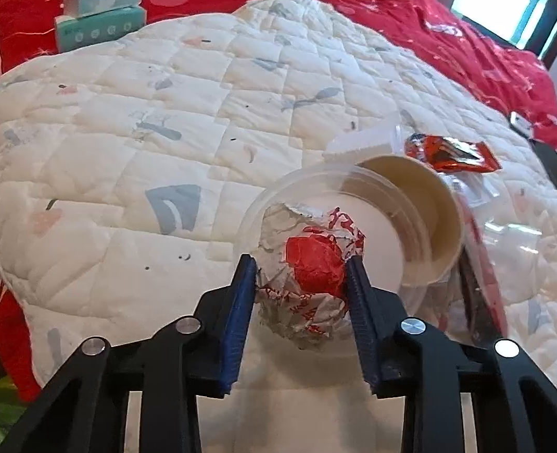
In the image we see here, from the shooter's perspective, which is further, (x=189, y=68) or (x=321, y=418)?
(x=189, y=68)

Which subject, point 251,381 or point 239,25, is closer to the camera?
point 251,381

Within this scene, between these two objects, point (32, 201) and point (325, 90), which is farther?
point (325, 90)

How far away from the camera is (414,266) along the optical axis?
16.0cm

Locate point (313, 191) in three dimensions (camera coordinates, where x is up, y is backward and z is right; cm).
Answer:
(1.9, -17.6, 1.9)

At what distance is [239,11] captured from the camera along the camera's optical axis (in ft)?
1.711

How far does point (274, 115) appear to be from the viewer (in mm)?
331

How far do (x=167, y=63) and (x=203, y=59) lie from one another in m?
0.049

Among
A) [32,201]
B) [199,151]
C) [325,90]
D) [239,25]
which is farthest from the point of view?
[239,25]

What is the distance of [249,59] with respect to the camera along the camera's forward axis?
399 millimetres

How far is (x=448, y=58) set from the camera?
650mm

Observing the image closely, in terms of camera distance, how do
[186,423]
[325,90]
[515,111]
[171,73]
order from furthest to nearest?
[515,111]
[325,90]
[171,73]
[186,423]

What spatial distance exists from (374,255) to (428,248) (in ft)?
0.098

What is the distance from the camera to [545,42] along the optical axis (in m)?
1.258

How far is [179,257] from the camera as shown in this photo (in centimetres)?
19.3

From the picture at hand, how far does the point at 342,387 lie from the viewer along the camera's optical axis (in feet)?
0.544

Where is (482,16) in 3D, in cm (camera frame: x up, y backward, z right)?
(151.6, -164.4, 151.2)

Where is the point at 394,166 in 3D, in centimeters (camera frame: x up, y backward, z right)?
(3.2, -16.3, 6.3)

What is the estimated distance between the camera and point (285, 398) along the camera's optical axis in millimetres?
158

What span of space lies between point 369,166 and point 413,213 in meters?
0.036

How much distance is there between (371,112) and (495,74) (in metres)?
0.599

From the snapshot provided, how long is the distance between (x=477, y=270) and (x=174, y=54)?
1.363 ft

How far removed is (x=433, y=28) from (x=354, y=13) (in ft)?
1.125
